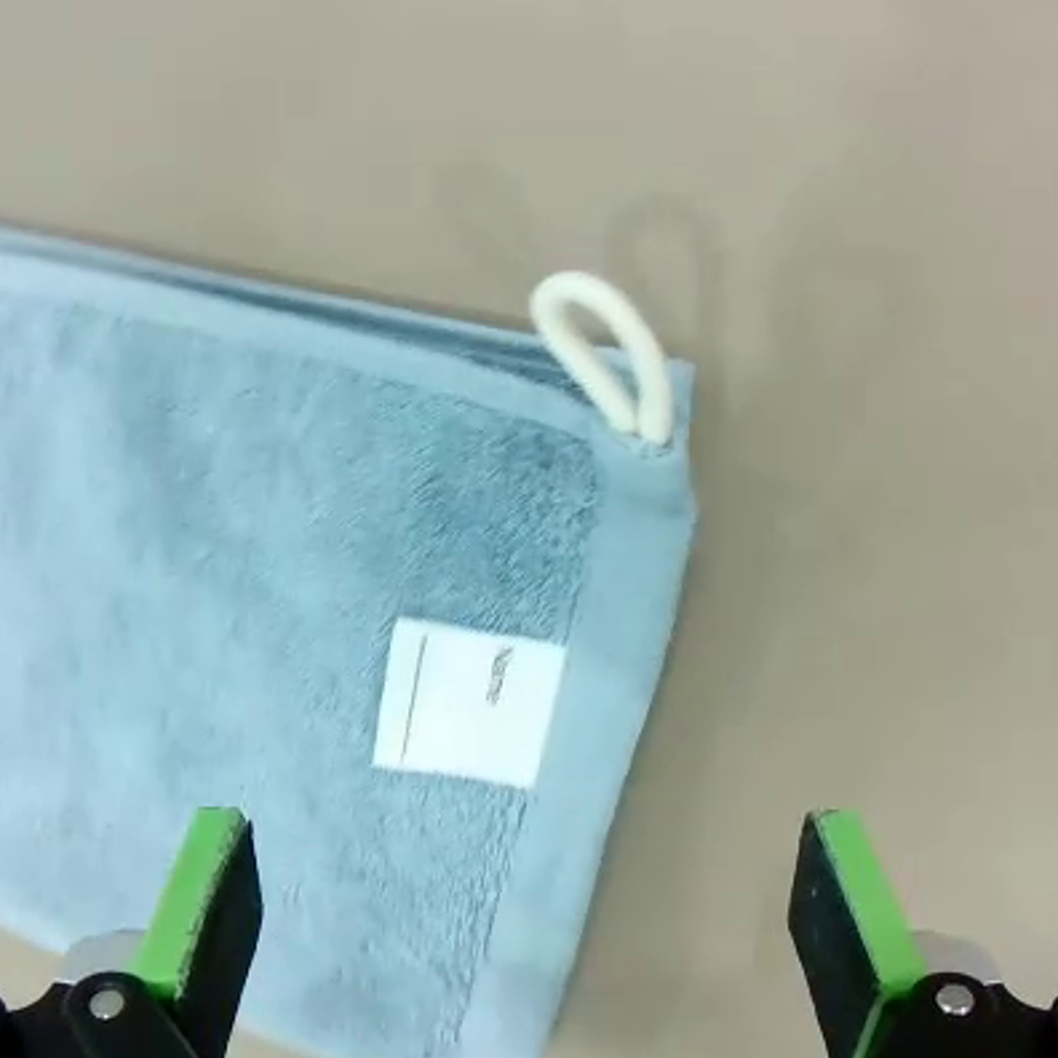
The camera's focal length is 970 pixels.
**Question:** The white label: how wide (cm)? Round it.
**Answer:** 3 cm

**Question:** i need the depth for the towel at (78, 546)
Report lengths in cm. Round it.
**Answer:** 20 cm

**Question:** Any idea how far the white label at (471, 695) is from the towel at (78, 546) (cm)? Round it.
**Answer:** 9 cm

